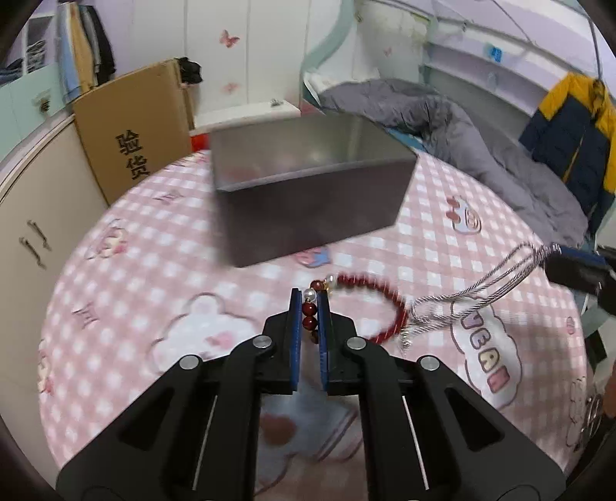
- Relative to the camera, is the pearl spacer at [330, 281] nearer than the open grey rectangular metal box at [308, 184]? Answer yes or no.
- No
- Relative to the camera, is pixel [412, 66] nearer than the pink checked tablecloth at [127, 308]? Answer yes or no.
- No
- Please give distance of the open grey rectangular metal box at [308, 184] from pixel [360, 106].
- Approximately 125.3 centimetres
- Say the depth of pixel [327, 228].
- Approximately 16.8 centimetres
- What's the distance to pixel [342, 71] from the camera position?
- Approximately 144.4 centimetres
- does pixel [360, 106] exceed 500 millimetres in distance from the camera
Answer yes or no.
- Yes
